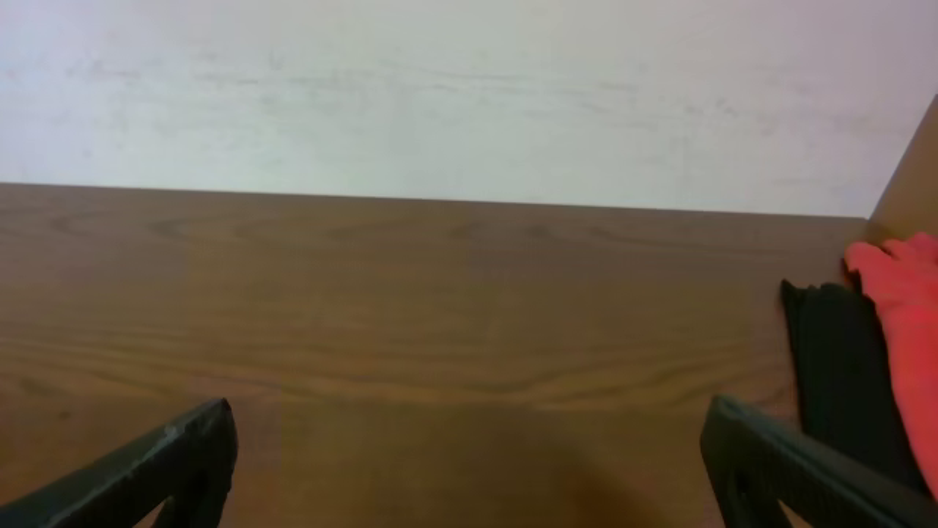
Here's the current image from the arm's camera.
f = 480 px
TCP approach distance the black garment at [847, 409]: 176 millimetres
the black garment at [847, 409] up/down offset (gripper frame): down 150 millimetres
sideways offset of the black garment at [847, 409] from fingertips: right 256 millimetres
